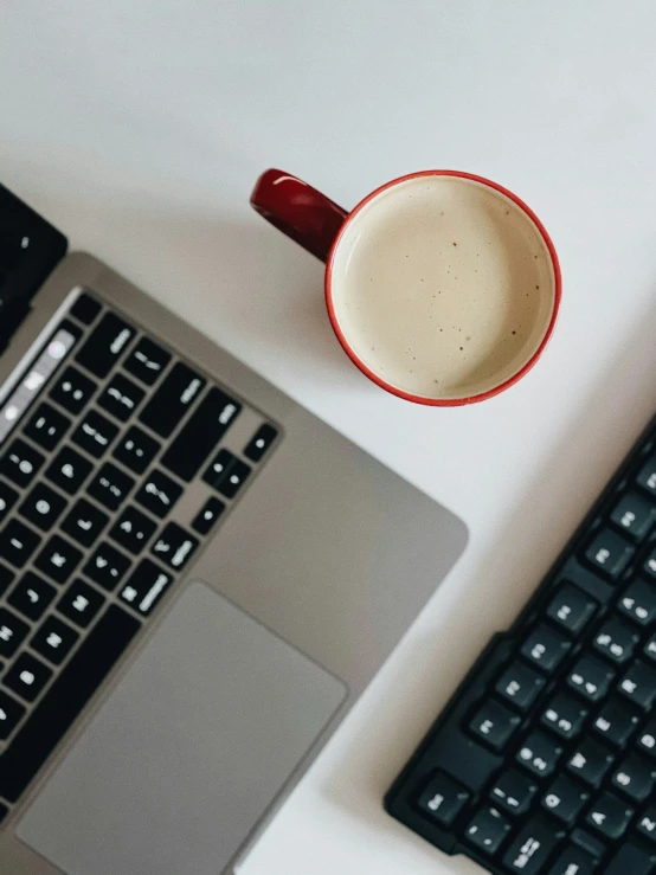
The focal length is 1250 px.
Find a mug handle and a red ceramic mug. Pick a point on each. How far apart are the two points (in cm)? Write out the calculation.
Mug handle: pixel (298, 211), depth ~ 44.5 cm
Red ceramic mug: pixel (429, 281), depth ~ 45.5 cm
Offset across the image ~ 5.3 cm
Depth offset = 45.5 - 44.5 = 1.0 cm
Straight-line distance = sqrt(offset across the image**2 + depth offset**2) = sqrt(5.3**2 + 1.0**2) = 5.4 cm
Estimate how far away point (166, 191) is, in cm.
49.8
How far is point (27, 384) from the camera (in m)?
0.460
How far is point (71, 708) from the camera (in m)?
0.467
